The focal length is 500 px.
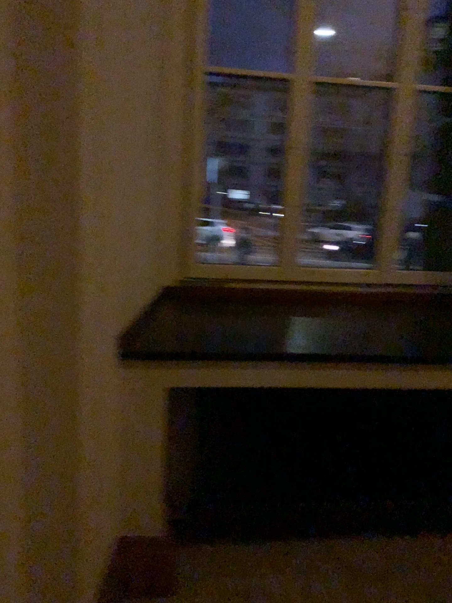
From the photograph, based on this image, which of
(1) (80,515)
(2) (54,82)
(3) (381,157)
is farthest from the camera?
(3) (381,157)

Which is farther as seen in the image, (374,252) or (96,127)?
(374,252)

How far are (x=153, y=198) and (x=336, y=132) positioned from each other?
105 centimetres

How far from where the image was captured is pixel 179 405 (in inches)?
78.2

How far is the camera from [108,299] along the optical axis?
5.36 feet

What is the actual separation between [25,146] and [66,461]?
0.82 m

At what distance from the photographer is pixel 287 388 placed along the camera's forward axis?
192cm

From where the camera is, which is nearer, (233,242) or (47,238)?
(47,238)

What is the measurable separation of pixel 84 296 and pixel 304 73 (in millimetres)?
1817

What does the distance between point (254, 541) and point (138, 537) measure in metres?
0.52

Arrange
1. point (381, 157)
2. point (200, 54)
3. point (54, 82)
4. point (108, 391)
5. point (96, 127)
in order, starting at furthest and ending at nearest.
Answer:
point (381, 157), point (200, 54), point (108, 391), point (96, 127), point (54, 82)

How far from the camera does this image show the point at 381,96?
2.62m

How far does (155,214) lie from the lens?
2.48 metres

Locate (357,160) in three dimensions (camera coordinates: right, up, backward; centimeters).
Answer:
(71, 72, -269)

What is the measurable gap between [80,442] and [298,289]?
5.24 ft

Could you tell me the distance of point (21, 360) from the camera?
1.17 metres

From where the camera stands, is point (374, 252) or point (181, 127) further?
point (374, 252)

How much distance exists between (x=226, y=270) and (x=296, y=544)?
1.34 metres

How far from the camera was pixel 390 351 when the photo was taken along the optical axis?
188 cm

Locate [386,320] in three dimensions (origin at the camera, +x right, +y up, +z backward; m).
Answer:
(0.69, -0.11, -2.15)

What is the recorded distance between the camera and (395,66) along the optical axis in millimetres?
2592

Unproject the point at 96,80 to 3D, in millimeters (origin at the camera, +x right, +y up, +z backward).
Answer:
(-345, 576, -1342)

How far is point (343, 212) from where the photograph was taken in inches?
107
